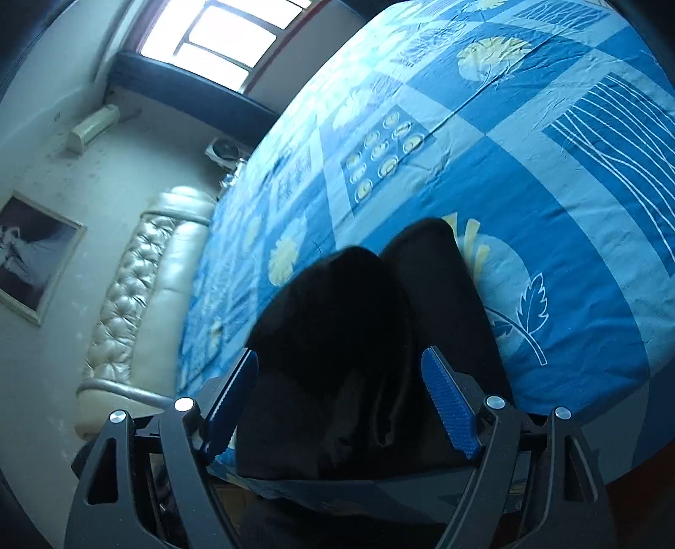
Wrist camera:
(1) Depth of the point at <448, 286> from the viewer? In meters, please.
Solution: Its depth is about 0.153 m.
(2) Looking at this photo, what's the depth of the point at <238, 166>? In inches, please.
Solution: It's roughly 82.5 in from the lens.
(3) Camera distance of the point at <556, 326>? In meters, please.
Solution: Close to 0.105 m.
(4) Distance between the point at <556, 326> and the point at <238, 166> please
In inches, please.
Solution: Approximately 99.5 in.
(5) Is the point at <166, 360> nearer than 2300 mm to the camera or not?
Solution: Yes.
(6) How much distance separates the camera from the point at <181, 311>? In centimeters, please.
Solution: 121.5 cm.
